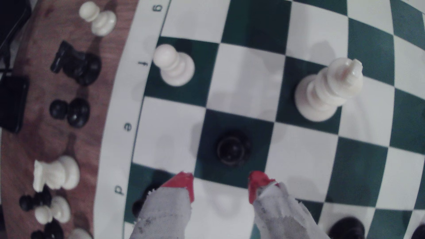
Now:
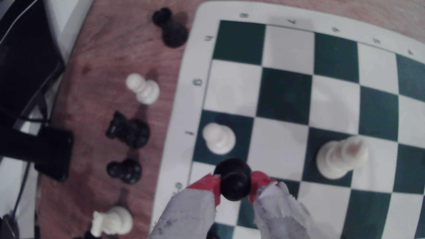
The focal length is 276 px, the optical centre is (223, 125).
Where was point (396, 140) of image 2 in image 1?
[392, 84]
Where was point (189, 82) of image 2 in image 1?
[148, 9]
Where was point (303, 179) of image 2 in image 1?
[277, 120]
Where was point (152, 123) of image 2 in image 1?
[104, 56]
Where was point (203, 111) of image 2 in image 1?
[160, 37]
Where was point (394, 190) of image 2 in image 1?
[391, 145]
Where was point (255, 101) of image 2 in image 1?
[222, 26]
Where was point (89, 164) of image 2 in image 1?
[41, 109]
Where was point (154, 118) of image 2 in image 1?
[107, 50]
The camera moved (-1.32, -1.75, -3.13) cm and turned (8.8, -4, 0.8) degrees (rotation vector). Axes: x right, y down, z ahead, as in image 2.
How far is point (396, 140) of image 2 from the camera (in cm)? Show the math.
Match in image 1: (392, 84)
Lens distortion: too large to triangulate
Depth ≈ 16.3 cm
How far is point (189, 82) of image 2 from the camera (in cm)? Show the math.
Match in image 1: (148, 9)
Lens distortion: too large to triangulate
Depth ≈ 19.7 cm
